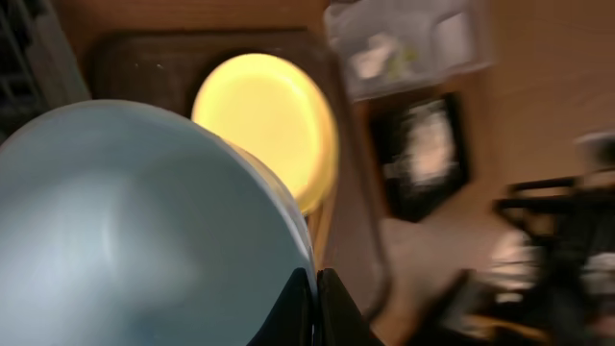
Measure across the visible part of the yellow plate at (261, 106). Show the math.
Real size ≈ 18.5 cm
Edges: (216, 69), (335, 169)
Size in the image = √((335 − 216)² + (169 − 69)²) = 155 px
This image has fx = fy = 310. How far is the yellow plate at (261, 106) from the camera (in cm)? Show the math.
Distance = focal length × real size ÷ size in the image = 310 × 18.5 ÷ 155 = 37.0 cm
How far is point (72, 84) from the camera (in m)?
0.168
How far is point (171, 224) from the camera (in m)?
0.136
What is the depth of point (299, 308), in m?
0.069
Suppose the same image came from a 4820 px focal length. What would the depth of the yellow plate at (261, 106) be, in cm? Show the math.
Distance = focal length × real size ÷ size in the image = 4820 × 18.5 ÷ 155 = 575.3 cm
